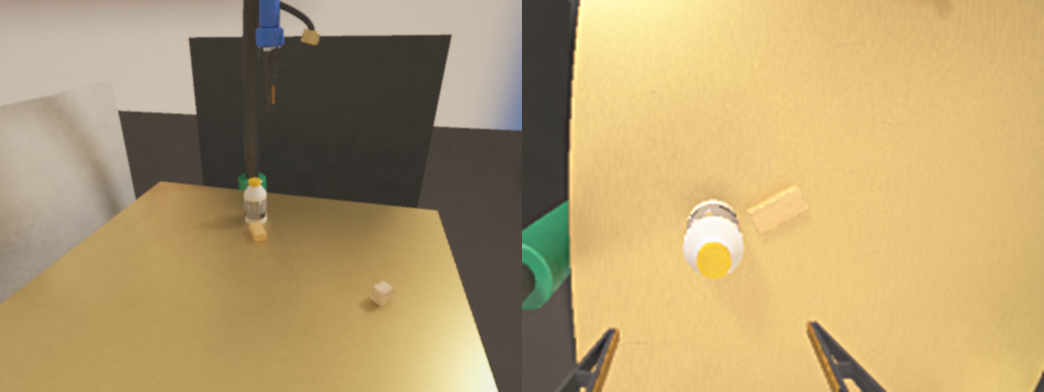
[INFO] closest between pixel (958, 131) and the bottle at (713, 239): The bottle at (713, 239)
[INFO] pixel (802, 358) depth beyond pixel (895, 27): 68 millimeters
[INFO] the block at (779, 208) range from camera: 436 millimeters
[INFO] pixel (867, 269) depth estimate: 492 millimeters
